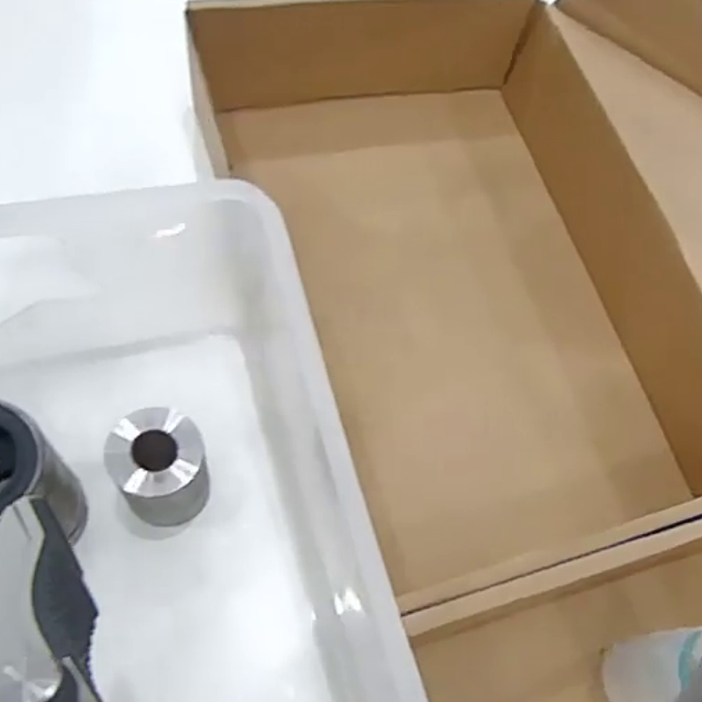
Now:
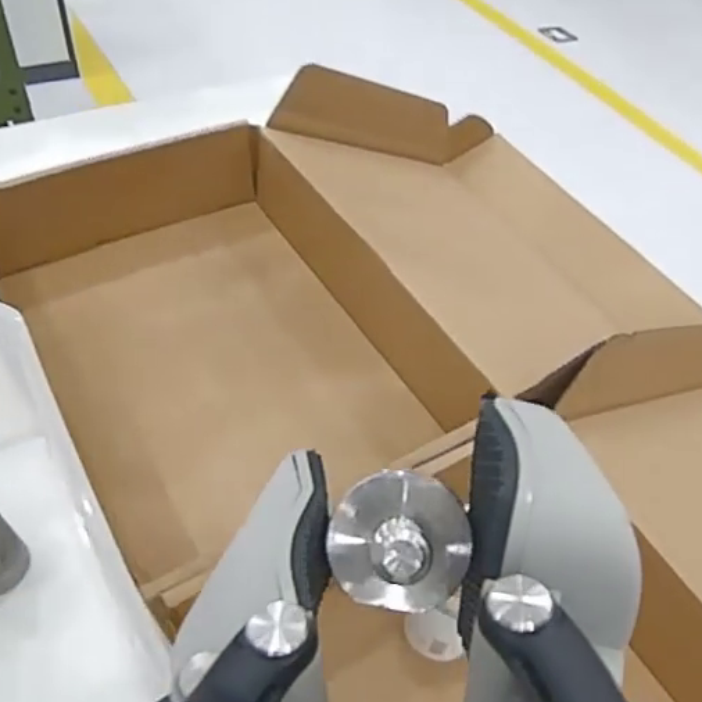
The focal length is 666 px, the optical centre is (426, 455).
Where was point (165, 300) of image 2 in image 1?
[386, 195]
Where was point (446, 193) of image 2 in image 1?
out of view
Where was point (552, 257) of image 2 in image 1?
out of view
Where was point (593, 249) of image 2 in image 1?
out of view
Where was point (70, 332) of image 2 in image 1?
hidden
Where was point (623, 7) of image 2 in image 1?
out of view
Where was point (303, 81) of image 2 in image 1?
out of view
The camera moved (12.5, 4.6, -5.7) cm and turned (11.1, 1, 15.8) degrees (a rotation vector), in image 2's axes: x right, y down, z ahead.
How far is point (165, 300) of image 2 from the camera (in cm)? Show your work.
In image 1: (386, 195)
Lens distortion: small
Without the rotation = (386, 195) rotated by (-11.1, -1, -15.8) degrees = (328, 354)
Shift in x = 328 - 165 = 163 px
Pixels from centre = 328 - 426 = -98 px
Depth = (focal length × move right - pixels from centre × move ahead) / shift = (666 × 12.5 - (-98) × (-5.7)) / 163 = (8325 - 558.6) / 163 = 7766.4 / 163 = 47.6 cm
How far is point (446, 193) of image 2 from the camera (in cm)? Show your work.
In image 1: out of view, so can't triangulate
Depth ≈ 57.6 cm
